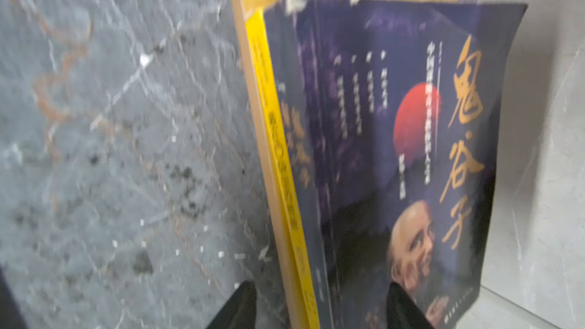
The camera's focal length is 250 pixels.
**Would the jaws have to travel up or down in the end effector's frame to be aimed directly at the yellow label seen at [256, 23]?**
The gripper should go up.

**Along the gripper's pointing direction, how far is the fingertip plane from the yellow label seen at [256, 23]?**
Close to 4.7 cm.

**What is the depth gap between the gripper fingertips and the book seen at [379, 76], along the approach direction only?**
4.0 cm more.

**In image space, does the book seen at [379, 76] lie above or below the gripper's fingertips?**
In the shot, the book seen at [379, 76] is above the gripper's fingertips.

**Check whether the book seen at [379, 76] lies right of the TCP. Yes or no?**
Yes.

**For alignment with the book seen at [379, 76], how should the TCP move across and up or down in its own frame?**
Move the gripper 2.1 cm right and 6.7 cm up.

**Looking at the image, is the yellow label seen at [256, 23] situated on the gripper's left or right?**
Left, no doubt.

